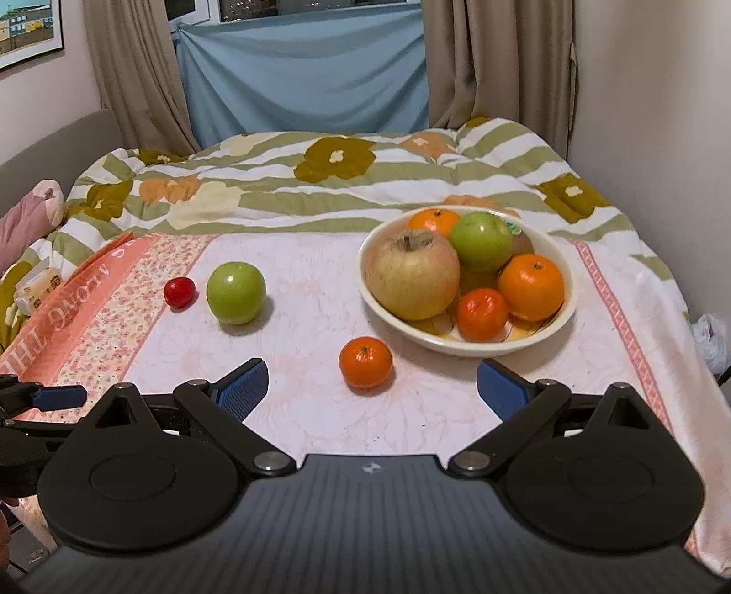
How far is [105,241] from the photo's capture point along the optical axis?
0.81 m

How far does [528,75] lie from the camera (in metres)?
1.09

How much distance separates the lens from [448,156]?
103.1 cm

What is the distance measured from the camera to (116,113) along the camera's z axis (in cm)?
119.9

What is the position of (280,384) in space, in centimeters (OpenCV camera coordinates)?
(-6.7, 7.8, 24.3)

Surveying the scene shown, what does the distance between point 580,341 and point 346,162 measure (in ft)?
2.75

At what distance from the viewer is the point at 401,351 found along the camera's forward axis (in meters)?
0.26

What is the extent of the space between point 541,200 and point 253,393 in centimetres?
83.2

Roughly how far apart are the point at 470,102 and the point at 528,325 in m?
1.13

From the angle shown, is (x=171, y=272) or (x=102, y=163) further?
(x=102, y=163)

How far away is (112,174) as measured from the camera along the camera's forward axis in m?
1.01

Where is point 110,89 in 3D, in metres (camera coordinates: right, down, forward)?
(-1.281, -0.945, 1.109)

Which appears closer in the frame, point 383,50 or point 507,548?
point 507,548

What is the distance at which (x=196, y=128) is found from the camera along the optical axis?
1431 millimetres

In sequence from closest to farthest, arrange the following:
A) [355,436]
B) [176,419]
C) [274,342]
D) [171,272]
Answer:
1. [176,419]
2. [355,436]
3. [274,342]
4. [171,272]

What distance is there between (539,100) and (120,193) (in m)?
1.66

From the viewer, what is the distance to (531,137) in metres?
0.97

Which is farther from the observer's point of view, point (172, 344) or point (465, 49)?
point (465, 49)

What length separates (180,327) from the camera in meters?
0.29

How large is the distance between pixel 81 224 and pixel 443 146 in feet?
4.09

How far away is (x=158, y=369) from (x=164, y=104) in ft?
4.93

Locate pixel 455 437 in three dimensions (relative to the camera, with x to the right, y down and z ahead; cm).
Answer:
(5.6, 10.2, 20.2)

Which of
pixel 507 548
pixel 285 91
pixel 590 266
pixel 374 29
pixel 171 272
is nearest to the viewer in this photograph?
pixel 507 548
